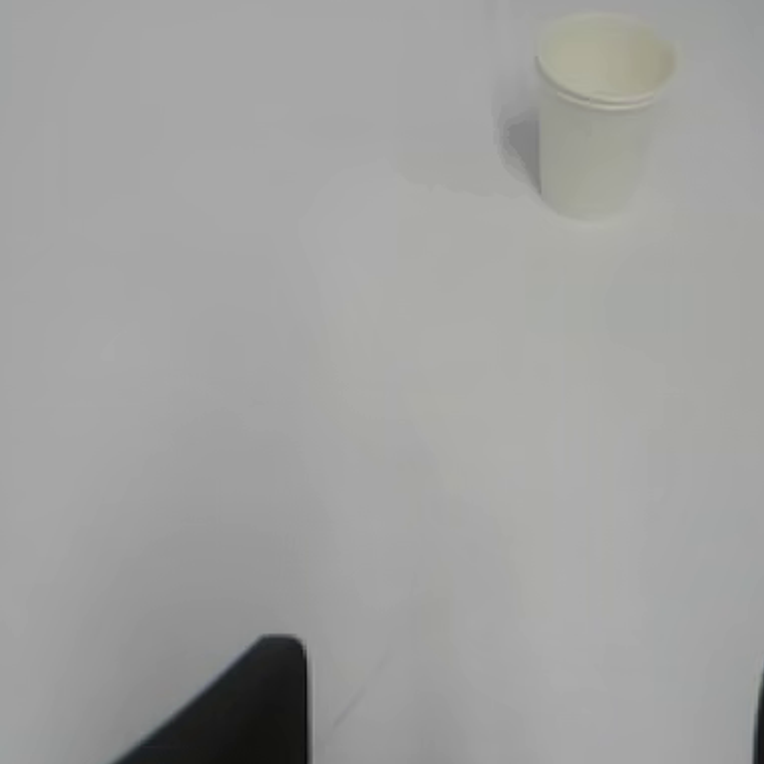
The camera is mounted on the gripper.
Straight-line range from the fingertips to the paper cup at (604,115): 40.1 cm.
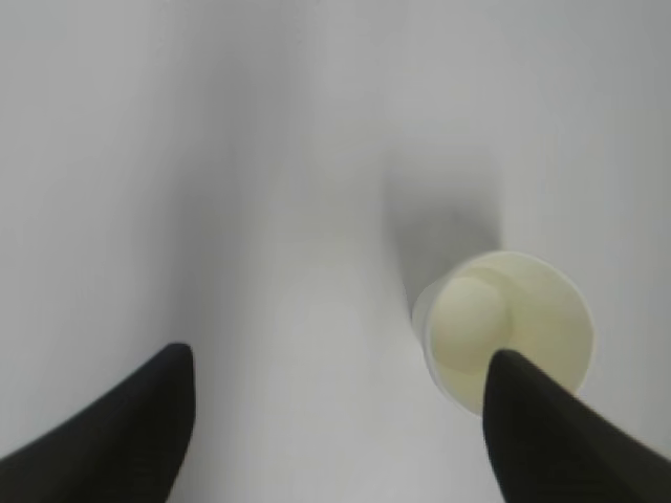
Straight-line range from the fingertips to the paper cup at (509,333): 22.0 cm.
